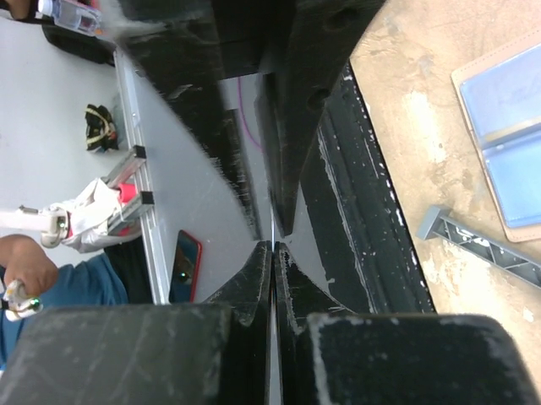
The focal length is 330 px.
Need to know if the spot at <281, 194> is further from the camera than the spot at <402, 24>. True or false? False.
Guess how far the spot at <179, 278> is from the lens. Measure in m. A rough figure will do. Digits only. 0.63
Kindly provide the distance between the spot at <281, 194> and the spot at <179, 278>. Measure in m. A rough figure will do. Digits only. 0.54
